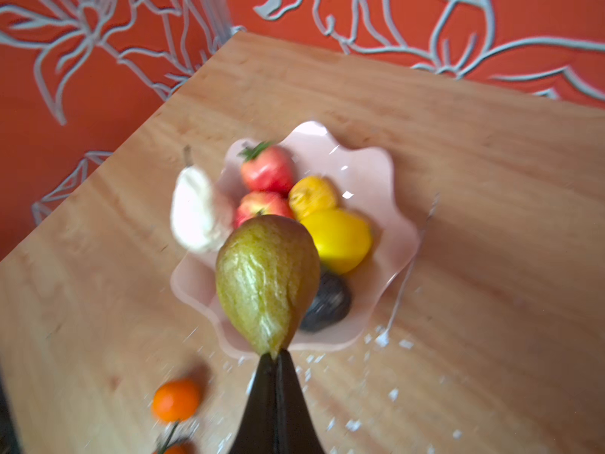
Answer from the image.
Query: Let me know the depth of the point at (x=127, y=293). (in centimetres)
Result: 33.6 centimetres
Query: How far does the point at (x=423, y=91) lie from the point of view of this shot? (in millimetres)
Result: 403 millimetres
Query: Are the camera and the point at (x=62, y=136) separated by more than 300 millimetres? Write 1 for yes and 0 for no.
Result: 1
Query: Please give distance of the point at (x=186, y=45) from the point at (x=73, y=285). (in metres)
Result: 0.516 metres
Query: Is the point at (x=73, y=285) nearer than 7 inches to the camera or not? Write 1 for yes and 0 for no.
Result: 0
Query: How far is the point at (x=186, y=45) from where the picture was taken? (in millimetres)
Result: 547 millimetres
